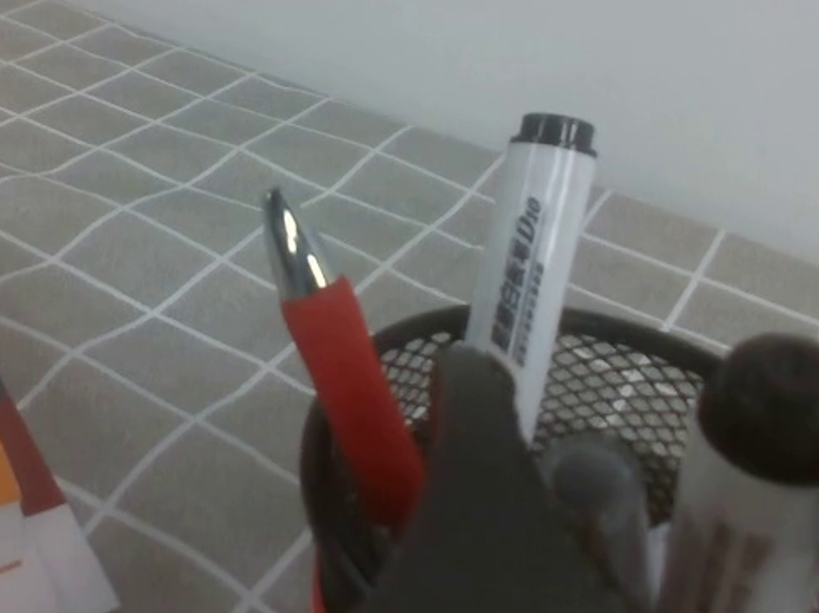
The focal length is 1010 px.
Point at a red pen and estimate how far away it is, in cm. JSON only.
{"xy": [344, 359], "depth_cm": 15.7}
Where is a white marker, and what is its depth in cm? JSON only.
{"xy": [528, 263], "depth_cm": 17.8}
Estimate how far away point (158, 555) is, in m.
0.27
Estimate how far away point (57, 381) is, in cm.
31.7
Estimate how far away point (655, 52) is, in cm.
43.0
